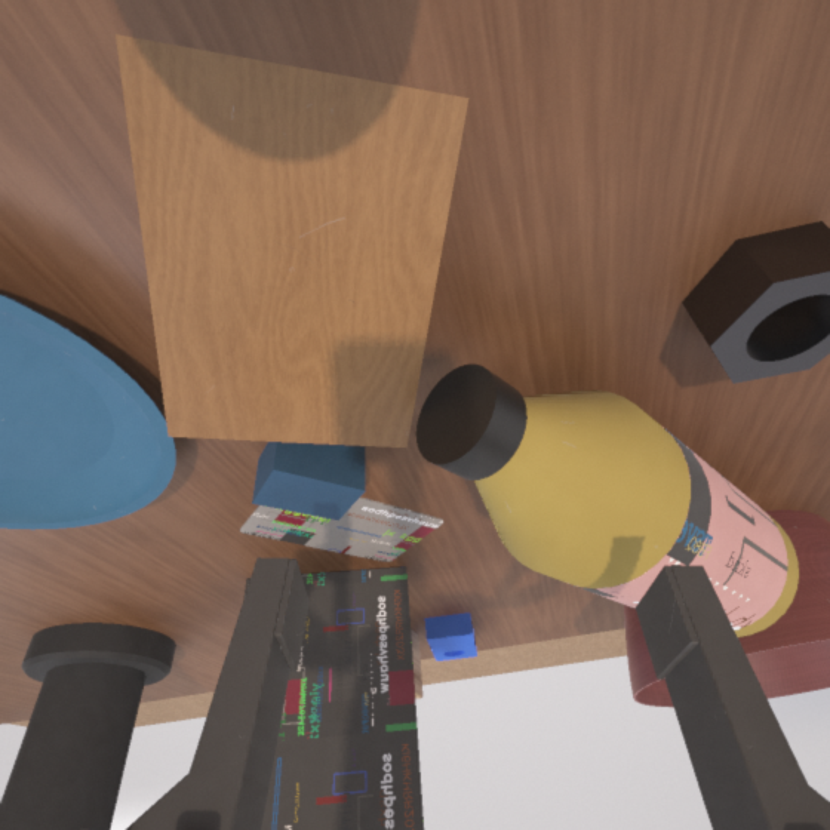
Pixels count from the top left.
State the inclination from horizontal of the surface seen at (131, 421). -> 25 deg
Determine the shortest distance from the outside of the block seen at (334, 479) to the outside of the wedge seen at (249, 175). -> 0.025 m
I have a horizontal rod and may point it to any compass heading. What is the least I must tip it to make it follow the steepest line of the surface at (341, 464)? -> 90 deg
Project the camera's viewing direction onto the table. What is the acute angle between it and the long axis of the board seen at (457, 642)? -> 5 deg
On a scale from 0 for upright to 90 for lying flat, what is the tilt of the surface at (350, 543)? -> 90 deg
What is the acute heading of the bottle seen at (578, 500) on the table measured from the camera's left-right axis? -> 43 deg
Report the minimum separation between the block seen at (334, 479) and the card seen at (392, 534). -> 0.009 m
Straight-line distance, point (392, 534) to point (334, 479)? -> 0.086 m
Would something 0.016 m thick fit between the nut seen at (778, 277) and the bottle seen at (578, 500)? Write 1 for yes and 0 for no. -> 1
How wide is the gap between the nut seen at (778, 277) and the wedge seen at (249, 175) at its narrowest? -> 0.080 m
